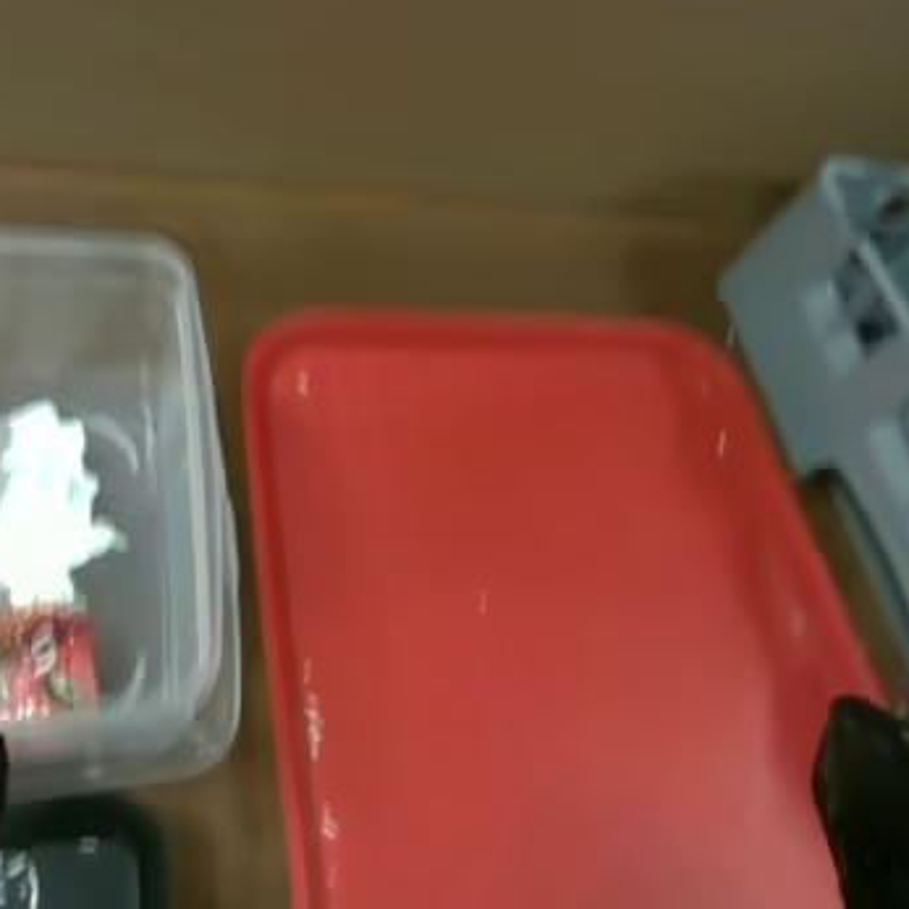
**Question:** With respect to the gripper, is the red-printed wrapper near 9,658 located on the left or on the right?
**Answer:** left

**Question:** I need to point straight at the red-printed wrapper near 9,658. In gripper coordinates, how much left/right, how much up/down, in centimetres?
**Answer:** 14.8 left, 13.7 down

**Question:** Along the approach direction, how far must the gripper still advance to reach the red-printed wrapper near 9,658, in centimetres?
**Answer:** 17.4

